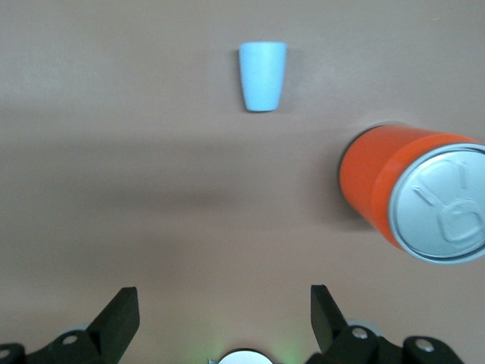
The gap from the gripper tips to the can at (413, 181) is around 30 cm.
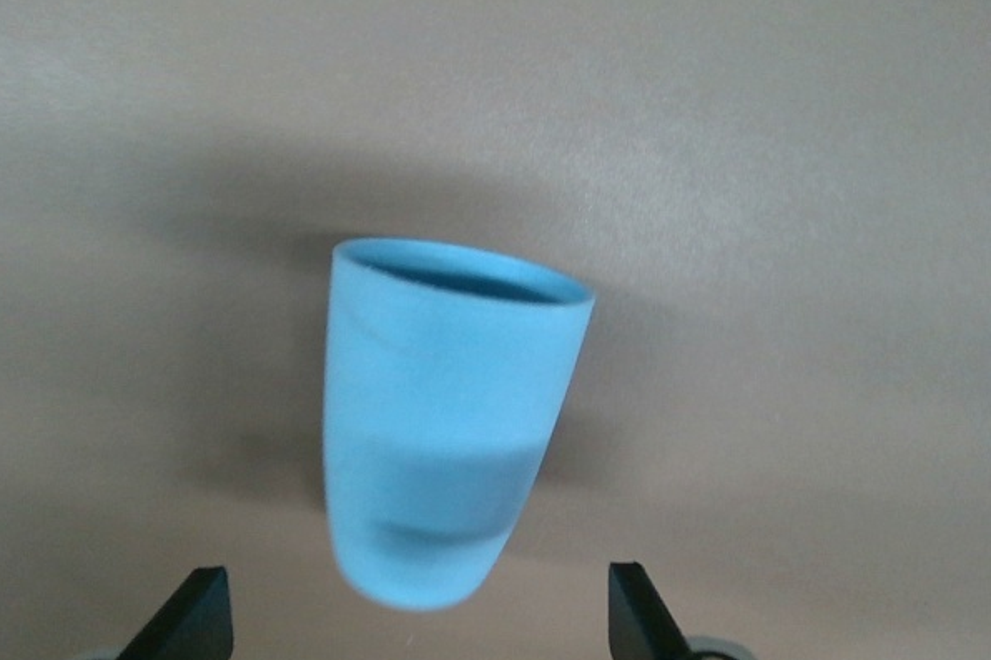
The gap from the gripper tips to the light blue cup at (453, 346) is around 6 cm.
